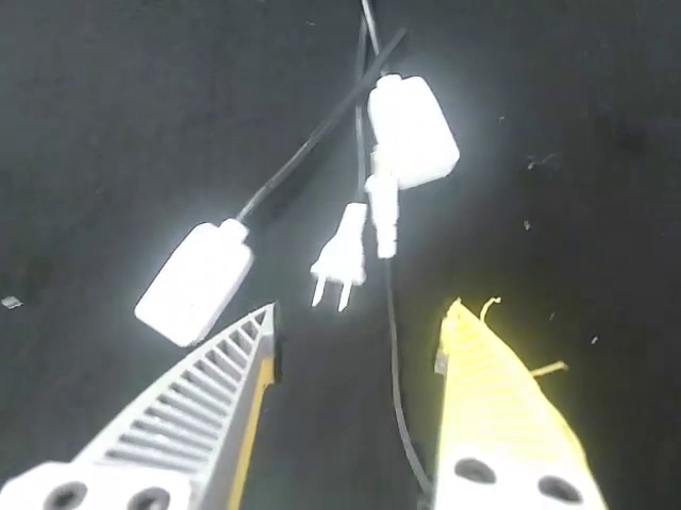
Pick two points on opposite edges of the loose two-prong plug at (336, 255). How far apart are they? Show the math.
True size ≈ 2.1 cm
Opposite edges: (320, 255), (364, 257)
Apparent size = √((364 - 320)² + (257 - 255)²) = 44 px
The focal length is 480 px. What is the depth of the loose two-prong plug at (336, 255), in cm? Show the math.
Distance from the camera = focal length · true size / apparent size = 480 · 2.1 / 44 = 22.9 cm
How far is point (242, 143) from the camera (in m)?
0.241
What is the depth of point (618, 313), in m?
0.230
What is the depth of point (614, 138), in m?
0.246
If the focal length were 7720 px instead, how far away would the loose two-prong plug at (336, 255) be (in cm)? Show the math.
Distance from the camera = focal length · true size / apparent size = 7720 · 2.1 / 44 = 368.5 cm
